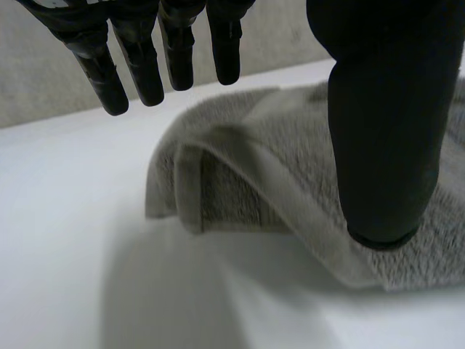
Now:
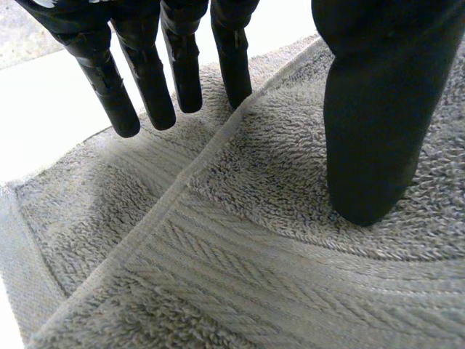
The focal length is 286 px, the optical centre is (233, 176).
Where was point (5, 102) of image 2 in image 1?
[169, 121]
